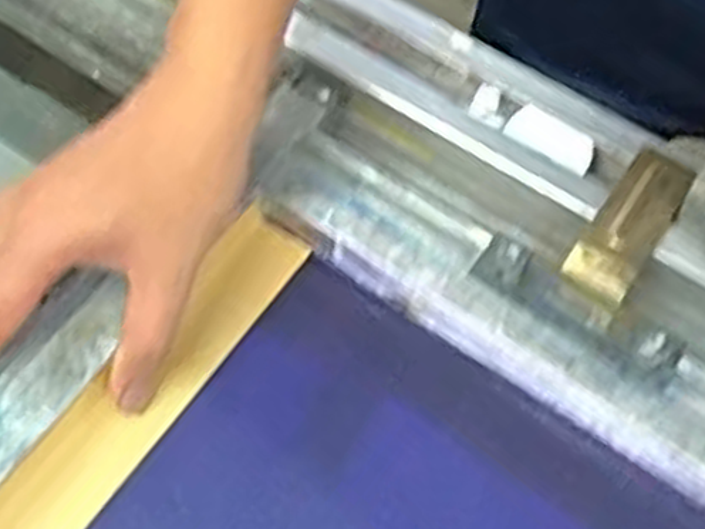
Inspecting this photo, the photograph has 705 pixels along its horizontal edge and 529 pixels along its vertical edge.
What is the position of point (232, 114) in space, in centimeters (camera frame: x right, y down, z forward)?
(-4.5, -5.6, 37.6)

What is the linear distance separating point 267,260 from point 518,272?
0.357 ft

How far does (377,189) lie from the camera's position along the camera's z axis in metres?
0.434

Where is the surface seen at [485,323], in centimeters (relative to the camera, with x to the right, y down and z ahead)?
(5.2, 2.2, 40.7)

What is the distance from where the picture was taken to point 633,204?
0.421 metres

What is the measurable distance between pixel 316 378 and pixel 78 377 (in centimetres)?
9.3

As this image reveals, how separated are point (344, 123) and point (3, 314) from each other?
0.175 metres

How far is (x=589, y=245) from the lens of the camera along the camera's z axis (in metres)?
0.413

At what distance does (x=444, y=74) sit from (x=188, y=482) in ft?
0.719

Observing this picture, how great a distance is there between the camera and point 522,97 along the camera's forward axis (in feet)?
1.489

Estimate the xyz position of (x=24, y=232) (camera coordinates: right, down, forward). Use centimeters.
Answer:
(-12.1, -1.2, 37.2)

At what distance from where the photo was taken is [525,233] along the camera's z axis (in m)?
0.457

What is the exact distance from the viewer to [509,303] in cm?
40.6

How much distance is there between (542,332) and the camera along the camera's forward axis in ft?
1.320

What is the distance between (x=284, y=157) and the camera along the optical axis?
1.432 feet

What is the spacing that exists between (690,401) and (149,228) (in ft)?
0.691

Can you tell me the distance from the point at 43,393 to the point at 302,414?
100mm

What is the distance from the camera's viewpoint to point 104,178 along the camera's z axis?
0.366 metres
